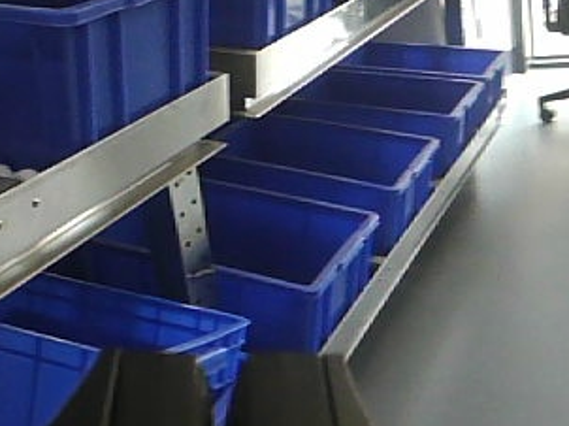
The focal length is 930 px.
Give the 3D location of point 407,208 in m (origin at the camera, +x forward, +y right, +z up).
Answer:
(2.082, 0.269, 0.011)

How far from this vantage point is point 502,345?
204.6cm

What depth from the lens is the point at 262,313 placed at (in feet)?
5.173

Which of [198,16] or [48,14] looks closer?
[48,14]

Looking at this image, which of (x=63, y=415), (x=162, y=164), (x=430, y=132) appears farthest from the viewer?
(x=430, y=132)

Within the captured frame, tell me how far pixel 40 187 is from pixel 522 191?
2223 millimetres

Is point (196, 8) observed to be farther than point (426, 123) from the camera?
No

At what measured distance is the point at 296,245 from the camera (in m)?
1.862

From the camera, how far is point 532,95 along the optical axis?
3.913m

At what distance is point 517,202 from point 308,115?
751mm

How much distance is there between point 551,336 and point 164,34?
127.0cm

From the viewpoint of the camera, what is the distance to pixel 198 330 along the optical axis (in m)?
1.341

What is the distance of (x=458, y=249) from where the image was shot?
254.9cm

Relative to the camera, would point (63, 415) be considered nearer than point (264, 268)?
Yes

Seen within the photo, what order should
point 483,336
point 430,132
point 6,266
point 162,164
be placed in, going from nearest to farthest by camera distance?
point 6,266 < point 162,164 < point 483,336 < point 430,132

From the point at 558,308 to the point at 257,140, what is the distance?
810mm

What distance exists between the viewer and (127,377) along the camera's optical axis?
107 millimetres

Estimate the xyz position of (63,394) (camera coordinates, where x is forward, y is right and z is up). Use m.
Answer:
(1.075, -0.259, -0.214)

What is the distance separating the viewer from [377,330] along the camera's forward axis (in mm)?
2179

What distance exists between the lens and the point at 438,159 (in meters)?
2.406

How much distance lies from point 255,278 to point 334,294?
0.176 meters

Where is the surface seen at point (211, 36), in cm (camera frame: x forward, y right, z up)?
(142.7, -11.1, 27.2)

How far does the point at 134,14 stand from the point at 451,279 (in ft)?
4.983
